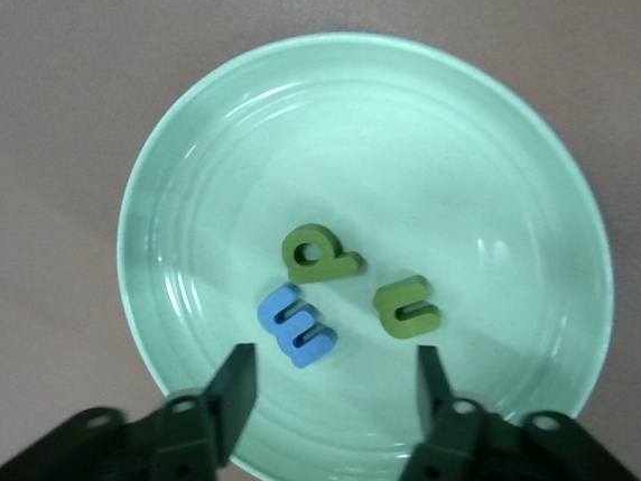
Q: How far is the green plate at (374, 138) from my fingertips (millimetres)? Return JSON.
A: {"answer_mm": 96}
